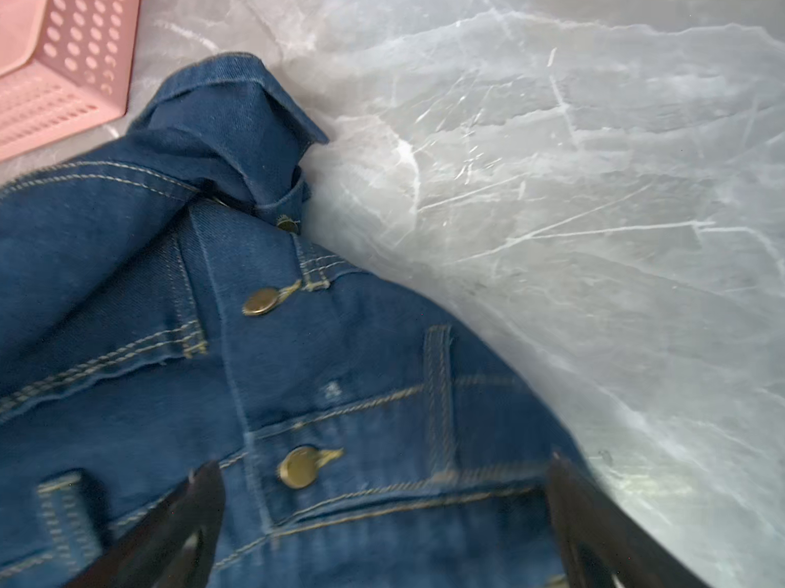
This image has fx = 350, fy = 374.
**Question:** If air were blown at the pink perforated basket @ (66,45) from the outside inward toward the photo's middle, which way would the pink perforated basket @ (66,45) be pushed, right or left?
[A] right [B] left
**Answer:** [A] right

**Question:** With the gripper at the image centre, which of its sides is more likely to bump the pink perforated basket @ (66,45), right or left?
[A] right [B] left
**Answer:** [B] left

